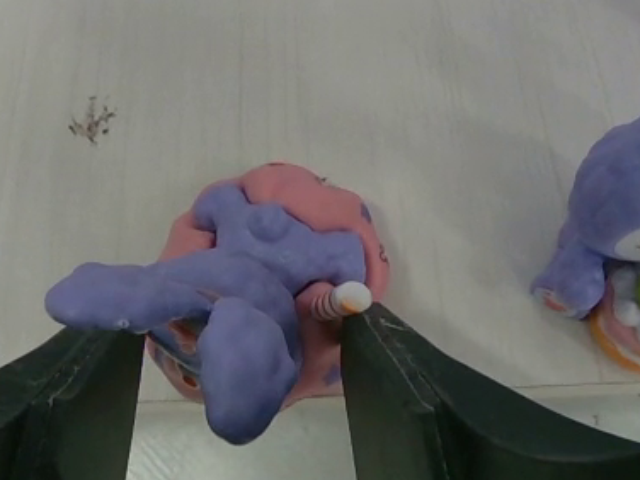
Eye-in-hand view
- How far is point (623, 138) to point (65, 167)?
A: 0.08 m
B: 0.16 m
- B
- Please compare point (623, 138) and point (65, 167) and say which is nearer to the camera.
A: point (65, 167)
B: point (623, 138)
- B
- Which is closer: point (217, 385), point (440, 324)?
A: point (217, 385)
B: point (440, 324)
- A
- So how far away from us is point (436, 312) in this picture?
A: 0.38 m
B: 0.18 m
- B
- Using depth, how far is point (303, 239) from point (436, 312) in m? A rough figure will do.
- 0.05 m
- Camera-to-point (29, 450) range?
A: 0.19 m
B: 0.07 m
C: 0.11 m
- B
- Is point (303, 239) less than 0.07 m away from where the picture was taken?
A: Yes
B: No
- B
